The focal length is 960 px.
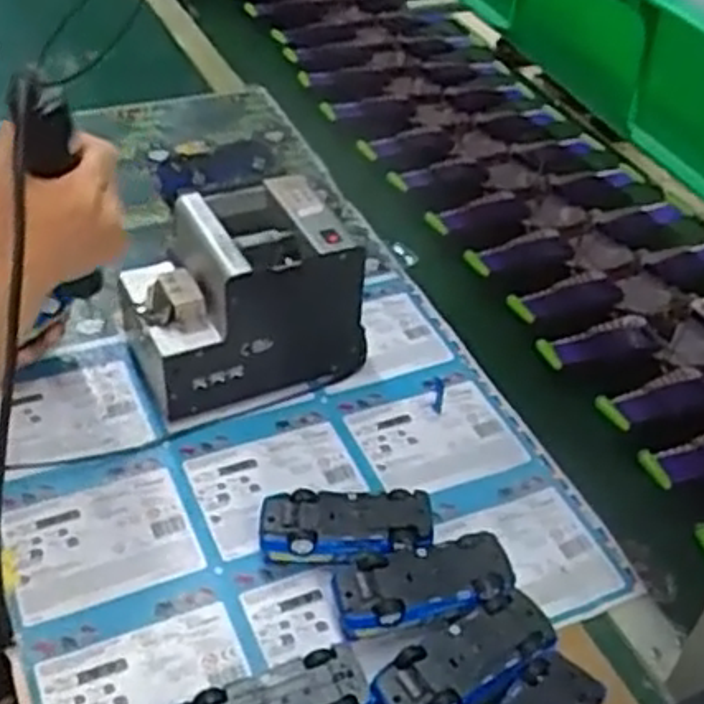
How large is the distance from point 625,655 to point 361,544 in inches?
8.49

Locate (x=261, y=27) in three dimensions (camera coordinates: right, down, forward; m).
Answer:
(-0.132, -0.475, 1.426)

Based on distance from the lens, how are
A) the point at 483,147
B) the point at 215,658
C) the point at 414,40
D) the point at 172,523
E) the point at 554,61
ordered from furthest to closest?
the point at 414,40 > the point at 483,147 > the point at 172,523 > the point at 215,658 > the point at 554,61

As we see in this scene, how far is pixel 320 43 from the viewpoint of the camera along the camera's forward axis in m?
1.407

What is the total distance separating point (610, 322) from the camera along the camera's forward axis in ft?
3.201

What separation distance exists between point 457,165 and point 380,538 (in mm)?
595

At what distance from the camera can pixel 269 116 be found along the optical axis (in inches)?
48.77

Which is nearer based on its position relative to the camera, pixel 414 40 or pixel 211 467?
pixel 211 467

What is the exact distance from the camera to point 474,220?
1080 mm

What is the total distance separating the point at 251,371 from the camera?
2.757 feet

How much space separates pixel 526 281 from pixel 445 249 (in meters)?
0.107

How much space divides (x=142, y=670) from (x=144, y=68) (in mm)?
960

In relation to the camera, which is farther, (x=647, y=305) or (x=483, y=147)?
(x=483, y=147)

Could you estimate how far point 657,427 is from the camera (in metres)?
0.860

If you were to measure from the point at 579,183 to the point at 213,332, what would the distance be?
59.7cm

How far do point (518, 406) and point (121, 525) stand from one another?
0.381m

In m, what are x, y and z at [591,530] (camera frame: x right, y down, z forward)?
(0.199, 0.148, 0.788)

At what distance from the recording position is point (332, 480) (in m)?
0.813

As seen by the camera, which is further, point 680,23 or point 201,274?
point 201,274

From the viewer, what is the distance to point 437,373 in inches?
35.97

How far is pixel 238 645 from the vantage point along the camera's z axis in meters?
0.684

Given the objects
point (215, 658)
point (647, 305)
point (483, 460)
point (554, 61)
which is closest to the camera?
point (554, 61)

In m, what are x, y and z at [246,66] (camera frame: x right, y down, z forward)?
(-0.148, -0.403, 1.378)
